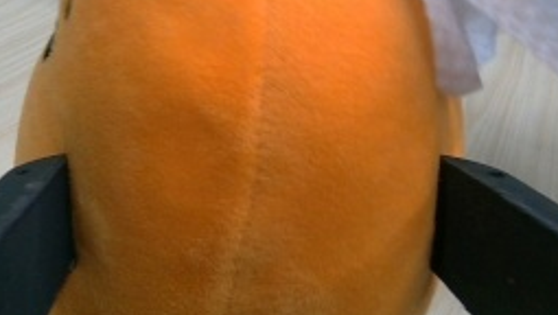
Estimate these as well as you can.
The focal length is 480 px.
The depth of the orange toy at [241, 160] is 69 millimetres.
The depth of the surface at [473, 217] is 89 millimetres.
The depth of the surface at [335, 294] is 80 millimetres.
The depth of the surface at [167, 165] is 71 millimetres.
